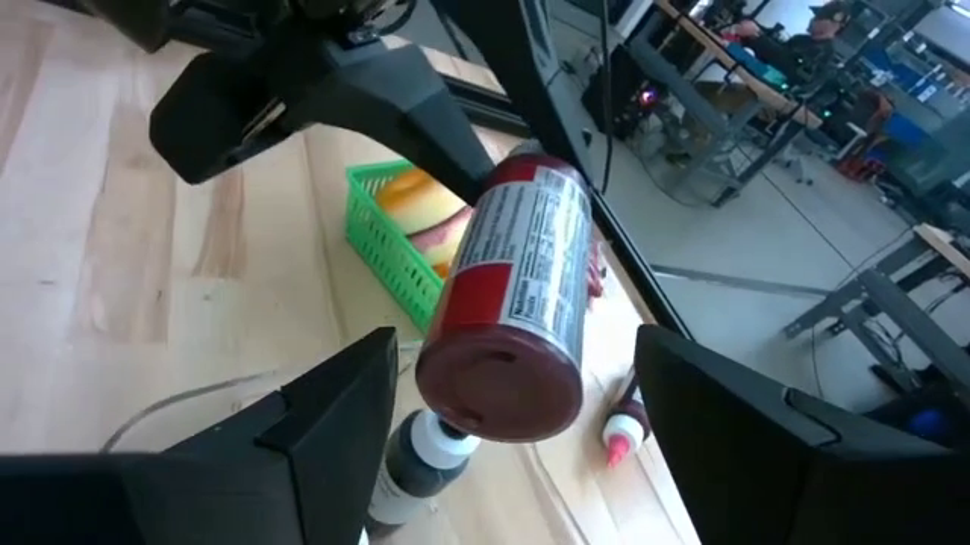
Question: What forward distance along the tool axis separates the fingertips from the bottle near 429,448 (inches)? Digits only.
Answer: 2.6

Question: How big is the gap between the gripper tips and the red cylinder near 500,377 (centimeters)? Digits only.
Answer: 1.5

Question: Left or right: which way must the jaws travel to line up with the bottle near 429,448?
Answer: left

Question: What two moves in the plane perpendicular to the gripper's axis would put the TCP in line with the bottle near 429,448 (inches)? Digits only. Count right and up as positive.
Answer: -1.3, -3.3

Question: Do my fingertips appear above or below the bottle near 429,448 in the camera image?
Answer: above

